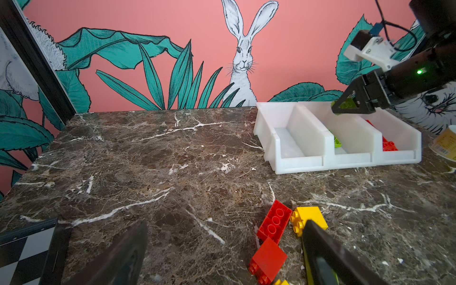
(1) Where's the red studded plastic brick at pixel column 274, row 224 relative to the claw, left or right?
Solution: right
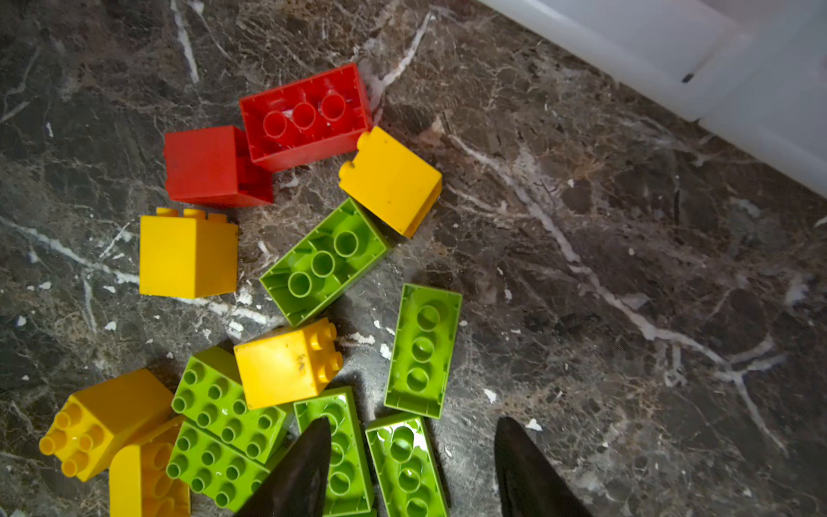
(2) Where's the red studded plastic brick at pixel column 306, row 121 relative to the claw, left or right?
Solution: left
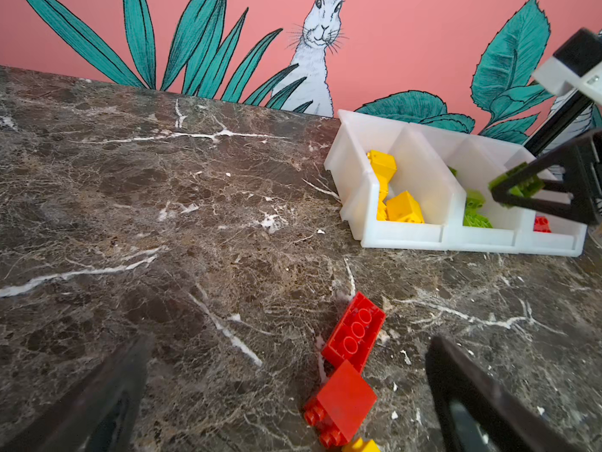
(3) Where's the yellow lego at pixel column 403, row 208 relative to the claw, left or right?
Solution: right
